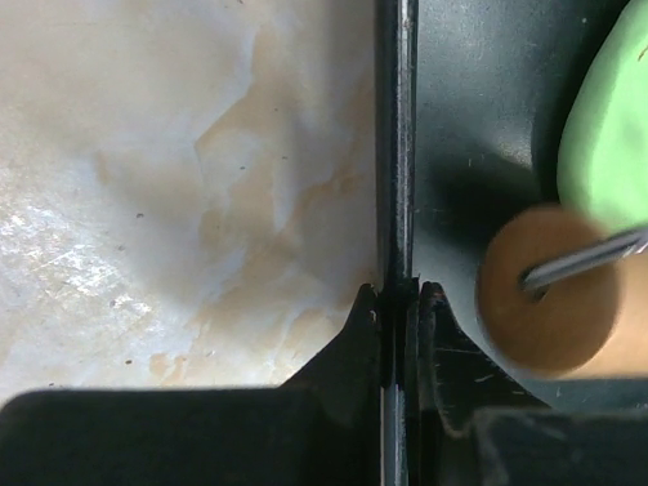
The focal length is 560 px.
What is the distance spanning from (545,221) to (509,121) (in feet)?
0.09

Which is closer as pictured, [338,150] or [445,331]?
[445,331]

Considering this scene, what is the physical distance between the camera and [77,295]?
0.13 meters

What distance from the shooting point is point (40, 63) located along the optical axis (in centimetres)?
10.4

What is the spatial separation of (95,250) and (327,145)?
54 millimetres

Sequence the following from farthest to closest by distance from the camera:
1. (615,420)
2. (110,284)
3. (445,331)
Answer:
(110,284) → (445,331) → (615,420)

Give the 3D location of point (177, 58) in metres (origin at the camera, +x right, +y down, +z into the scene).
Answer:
(-0.028, -0.035, 0.110)

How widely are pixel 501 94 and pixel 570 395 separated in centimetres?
13.3

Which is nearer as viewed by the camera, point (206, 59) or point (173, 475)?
point (173, 475)

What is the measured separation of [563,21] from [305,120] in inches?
2.76

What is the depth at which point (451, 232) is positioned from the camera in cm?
15.2

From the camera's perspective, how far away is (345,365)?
0.304 feet

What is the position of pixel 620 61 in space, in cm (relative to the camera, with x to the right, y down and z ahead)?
(7.5, -4.6, 13.0)

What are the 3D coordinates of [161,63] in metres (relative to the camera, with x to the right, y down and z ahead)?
(-0.030, -0.034, 0.110)

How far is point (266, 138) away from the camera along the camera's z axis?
0.12 m

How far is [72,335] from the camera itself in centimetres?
13.3

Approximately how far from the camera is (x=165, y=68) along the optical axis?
111 mm

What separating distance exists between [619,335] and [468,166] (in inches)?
2.22

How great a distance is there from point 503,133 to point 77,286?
10.7 centimetres

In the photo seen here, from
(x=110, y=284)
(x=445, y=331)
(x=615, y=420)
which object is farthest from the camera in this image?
(x=110, y=284)

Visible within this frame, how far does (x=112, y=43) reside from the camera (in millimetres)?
106

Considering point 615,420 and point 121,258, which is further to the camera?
point 121,258

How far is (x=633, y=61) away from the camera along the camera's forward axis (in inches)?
5.08
